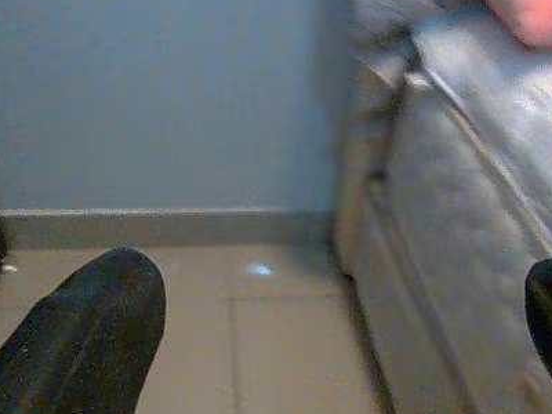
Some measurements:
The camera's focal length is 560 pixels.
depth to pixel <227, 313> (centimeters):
102
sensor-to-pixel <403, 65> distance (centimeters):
82
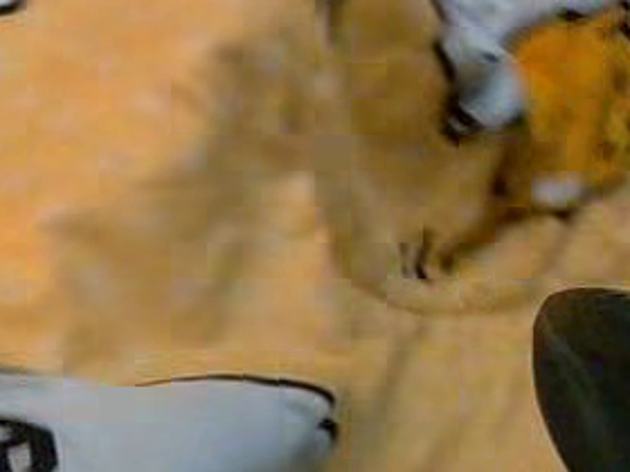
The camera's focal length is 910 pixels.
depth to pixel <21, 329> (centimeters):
24
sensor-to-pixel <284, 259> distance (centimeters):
30
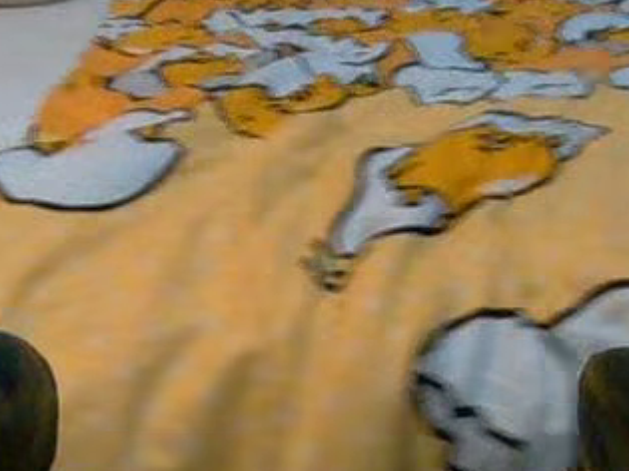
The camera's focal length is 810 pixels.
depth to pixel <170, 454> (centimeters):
39
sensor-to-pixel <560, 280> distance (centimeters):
46
